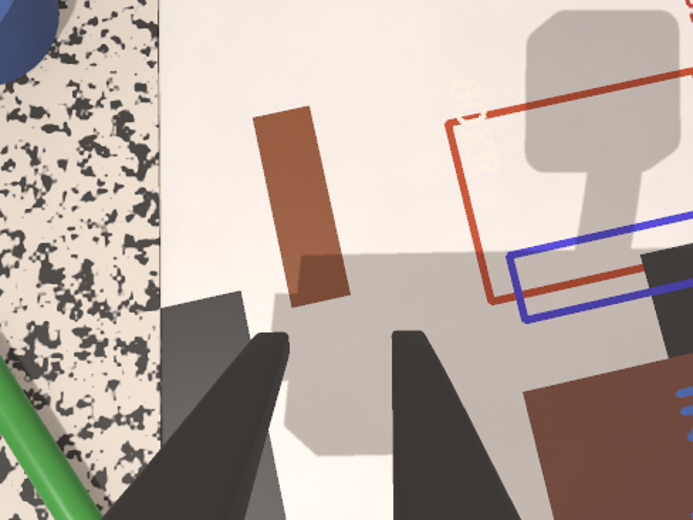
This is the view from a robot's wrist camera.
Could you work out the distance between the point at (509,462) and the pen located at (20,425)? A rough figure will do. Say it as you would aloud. One hundred forty millimetres
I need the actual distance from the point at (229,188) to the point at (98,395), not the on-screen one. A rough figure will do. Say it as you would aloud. Seventy-three millimetres
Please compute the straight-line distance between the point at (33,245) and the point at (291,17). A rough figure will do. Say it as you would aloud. One hundred seven millimetres
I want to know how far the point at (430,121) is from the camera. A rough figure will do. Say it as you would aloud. Two hundred twenty-one millimetres
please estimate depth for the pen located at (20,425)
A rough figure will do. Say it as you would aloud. Two hundred three millimetres
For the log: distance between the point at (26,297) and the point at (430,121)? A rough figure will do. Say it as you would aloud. One hundred thirty-five millimetres
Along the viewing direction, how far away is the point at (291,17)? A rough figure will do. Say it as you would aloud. Two hundred twenty-seven millimetres
